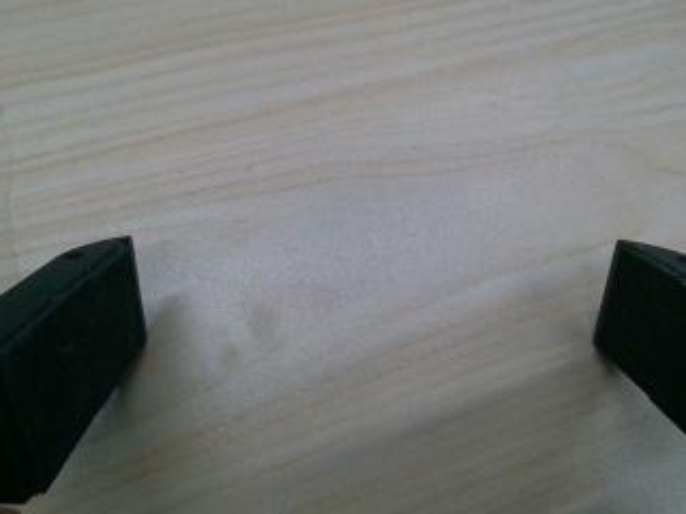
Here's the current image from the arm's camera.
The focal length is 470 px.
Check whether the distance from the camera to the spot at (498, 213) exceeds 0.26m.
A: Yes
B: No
B
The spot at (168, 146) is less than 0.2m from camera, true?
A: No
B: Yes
B
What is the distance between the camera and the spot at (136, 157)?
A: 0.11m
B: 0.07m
A
